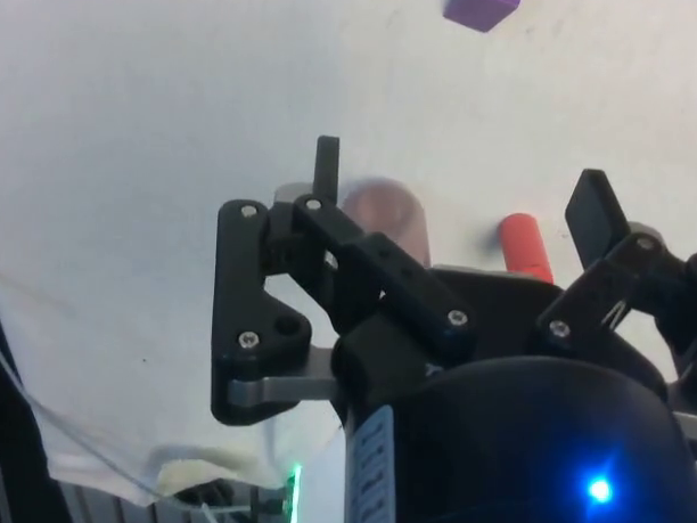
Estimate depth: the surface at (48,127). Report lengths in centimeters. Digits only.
47.2
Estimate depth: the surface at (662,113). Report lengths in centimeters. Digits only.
44.7
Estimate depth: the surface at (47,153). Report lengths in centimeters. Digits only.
48.6
